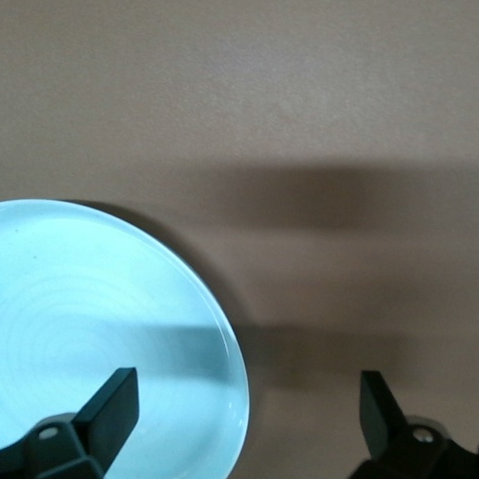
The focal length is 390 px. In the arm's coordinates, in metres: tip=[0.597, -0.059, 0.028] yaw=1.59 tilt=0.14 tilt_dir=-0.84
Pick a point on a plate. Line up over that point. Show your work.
Plate: pixel (65, 328)
Spot straight below the gripper: (262, 347)
Error right in the image ≈ -0.102 m
Error up in the image ≈ 0.008 m
Image right, in the arm's axes = (cos(yaw), sin(yaw)) = (cos(1.59), sin(1.59)) = (-0.019, 1.000)
Image up, in the arm's axes = (-sin(yaw), cos(yaw)) = (-1.000, -0.019)
Move = error right · image right + error up · image up = -0.102 · (-0.019, 1.000) + 0.008 · (-1.000, -0.019) = (-0.006, -0.102) m
New position = tip + move = (0.597, -0.059) + (-0.006, -0.102) = (0.591, -0.161) m
Distance to move = √((-0.006)² + (-0.102)²) = 0.102 m
Lined up before moving (within 0.02 m)? 0.102 ≥ 0.02, so no
